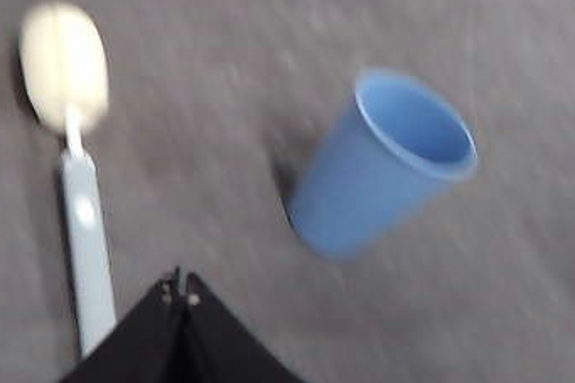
- the cup measured width: 7 centimeters
- measured depth of the cup: 44 centimeters
- longest extent of the cup: 12 centimeters
